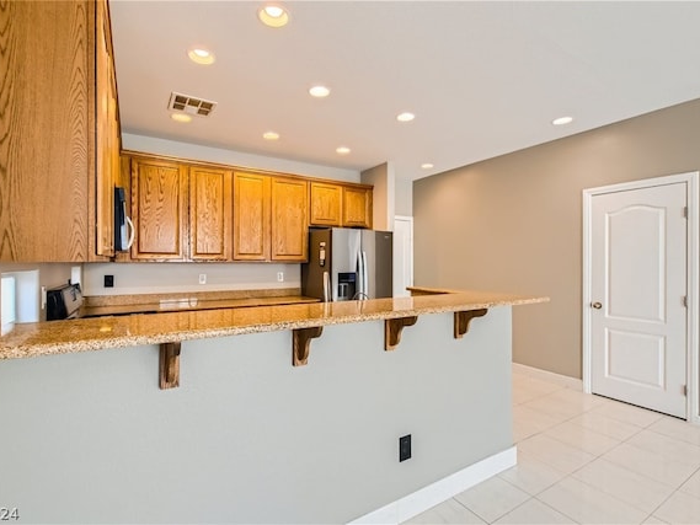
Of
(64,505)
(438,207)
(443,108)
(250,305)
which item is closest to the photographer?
(64,505)

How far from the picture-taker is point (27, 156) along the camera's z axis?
1.16 metres

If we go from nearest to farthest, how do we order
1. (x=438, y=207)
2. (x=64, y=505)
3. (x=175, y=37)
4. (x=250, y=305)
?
(x=64, y=505), (x=175, y=37), (x=250, y=305), (x=438, y=207)

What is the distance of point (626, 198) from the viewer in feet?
11.3

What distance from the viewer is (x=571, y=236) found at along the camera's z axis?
12.6 feet

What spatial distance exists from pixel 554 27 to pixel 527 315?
302 centimetres

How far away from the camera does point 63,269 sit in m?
2.48

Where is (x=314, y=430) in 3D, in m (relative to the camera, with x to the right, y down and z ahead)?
(-0.16, 0.75, 1.60)

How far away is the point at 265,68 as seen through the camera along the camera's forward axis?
240 cm

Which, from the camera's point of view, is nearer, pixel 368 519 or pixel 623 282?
pixel 368 519

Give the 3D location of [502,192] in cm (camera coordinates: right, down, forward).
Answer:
(185, -86, 445)

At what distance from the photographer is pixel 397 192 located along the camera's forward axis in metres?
5.62

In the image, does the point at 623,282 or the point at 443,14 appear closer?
the point at 443,14

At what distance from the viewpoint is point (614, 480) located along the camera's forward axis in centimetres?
225

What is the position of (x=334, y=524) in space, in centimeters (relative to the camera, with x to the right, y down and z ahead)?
(-8, 121, 165)

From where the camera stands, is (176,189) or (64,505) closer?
(64,505)

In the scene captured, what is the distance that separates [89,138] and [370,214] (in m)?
3.79

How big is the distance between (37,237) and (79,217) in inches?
5.6

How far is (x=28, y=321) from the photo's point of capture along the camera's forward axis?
4.63 ft

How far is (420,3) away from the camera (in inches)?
72.0

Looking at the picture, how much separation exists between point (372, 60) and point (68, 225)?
77.7 inches

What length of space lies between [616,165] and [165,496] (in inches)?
168

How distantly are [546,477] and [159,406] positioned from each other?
2.28m
